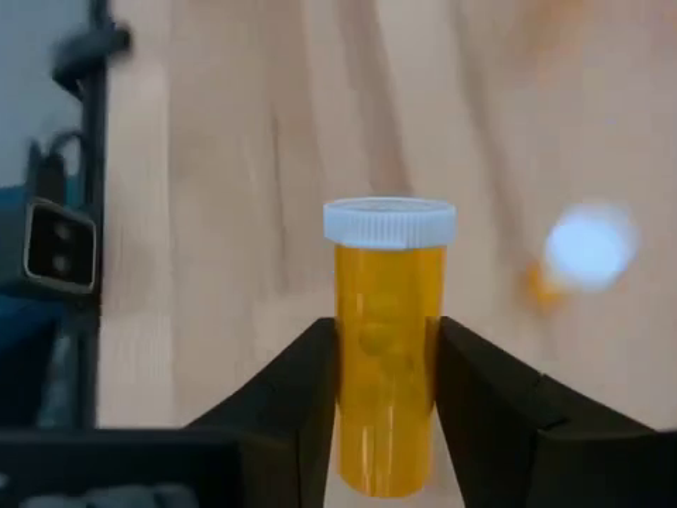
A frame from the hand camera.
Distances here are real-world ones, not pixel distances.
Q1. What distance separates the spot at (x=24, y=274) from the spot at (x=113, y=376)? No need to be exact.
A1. 7cm

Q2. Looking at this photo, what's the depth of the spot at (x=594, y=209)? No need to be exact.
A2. 22cm

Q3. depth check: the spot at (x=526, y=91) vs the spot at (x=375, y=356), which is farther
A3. the spot at (x=526, y=91)

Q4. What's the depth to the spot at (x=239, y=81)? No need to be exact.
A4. 29cm

